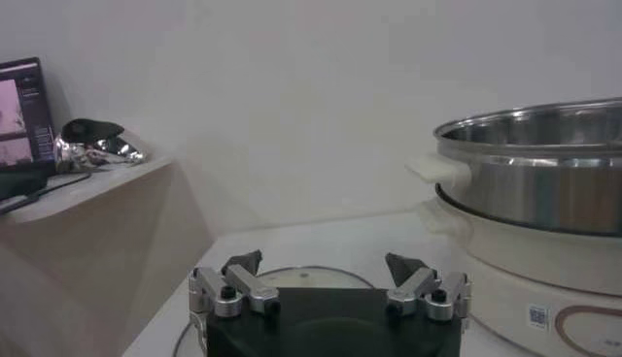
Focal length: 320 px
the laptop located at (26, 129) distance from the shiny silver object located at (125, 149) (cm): 25.1
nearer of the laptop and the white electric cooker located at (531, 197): white electric cooker
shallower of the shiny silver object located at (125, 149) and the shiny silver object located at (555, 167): shiny silver object located at (555, 167)
